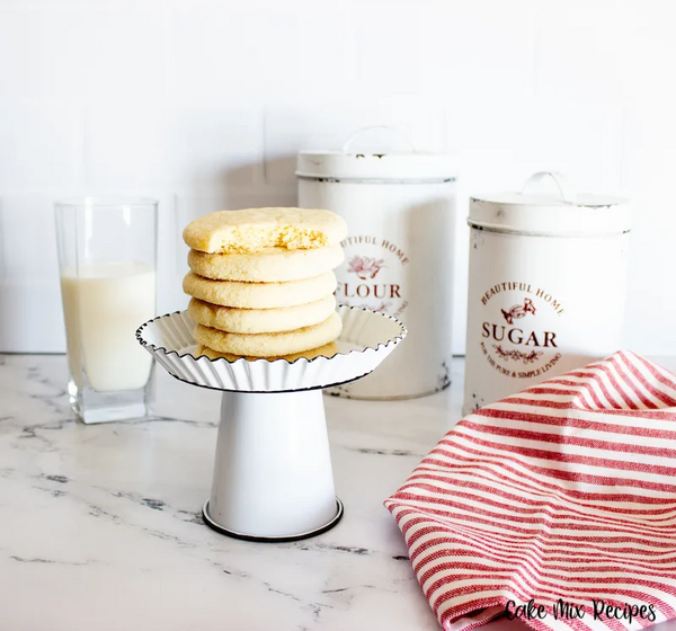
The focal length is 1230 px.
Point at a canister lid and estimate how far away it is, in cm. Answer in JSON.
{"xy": [550, 211], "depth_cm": 82.7}
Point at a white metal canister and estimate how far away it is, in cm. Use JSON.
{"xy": [393, 254], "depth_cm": 93.8}
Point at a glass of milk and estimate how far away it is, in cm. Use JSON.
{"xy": [107, 301], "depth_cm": 89.1}
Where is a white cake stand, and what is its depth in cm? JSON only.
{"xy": [274, 424], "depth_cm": 71.9}
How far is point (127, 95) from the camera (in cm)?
103.8
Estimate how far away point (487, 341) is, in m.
0.88
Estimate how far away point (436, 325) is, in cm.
97.4
